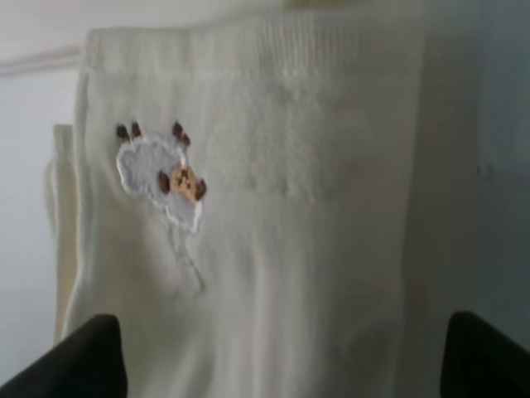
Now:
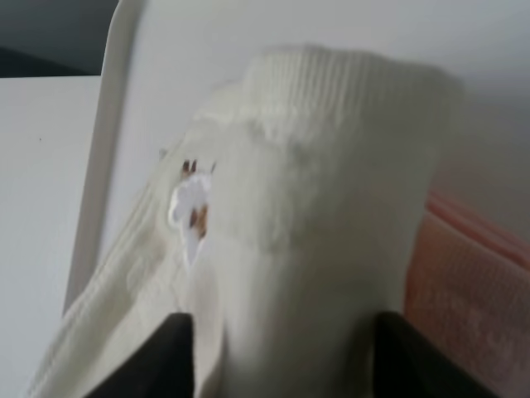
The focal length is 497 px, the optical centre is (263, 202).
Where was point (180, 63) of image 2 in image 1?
out of view
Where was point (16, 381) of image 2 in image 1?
out of view
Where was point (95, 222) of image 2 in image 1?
out of view
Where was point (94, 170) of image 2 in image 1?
out of view
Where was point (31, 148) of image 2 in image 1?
out of view
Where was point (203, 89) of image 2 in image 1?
out of view
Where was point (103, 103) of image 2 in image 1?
out of view
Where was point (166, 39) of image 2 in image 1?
out of view
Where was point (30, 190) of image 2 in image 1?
out of view
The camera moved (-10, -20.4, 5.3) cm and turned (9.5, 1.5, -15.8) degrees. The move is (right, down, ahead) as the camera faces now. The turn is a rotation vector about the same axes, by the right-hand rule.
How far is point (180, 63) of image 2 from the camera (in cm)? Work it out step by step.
Same point in image 1: out of view, so can't triangulate
Estimated depth ≈ 29.2 cm
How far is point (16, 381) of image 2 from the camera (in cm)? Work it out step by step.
Same point in image 1: out of view, so can't triangulate
Estimated depth ≈ 42.0 cm
